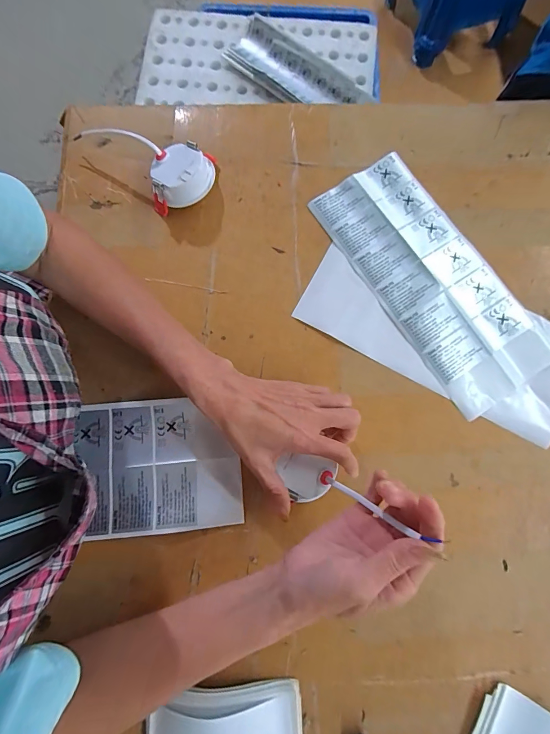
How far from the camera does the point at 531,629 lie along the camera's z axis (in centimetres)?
33.6

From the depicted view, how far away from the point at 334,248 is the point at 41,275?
0.297 m

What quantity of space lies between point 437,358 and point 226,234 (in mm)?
270

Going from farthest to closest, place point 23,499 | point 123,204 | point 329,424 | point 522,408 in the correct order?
point 123,204 > point 522,408 > point 329,424 > point 23,499

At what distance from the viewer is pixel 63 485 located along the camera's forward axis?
252 millimetres

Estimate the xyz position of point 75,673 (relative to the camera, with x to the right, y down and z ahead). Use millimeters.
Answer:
(-145, 223, 259)

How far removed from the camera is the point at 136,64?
149.9cm

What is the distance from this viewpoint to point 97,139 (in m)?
0.421

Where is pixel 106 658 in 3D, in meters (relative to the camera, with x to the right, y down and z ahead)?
(-0.131, 0.226, 0.277)

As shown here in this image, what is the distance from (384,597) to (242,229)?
1.226 ft

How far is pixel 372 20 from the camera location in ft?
2.981

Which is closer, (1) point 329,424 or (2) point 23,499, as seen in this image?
(2) point 23,499

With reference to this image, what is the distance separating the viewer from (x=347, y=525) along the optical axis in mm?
291

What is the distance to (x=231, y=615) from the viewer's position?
0.276m

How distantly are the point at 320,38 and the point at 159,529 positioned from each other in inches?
45.69

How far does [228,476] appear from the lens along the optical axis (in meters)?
0.354

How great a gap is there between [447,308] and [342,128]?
9.78 inches

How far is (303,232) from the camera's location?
413 millimetres

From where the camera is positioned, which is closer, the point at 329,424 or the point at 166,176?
the point at 329,424

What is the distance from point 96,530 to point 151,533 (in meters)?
0.053

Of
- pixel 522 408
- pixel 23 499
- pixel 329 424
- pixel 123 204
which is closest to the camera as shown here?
pixel 23 499

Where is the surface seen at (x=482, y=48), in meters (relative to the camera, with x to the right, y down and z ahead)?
(0.853, -1.304, 1.459)

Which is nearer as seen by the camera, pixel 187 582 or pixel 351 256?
pixel 187 582
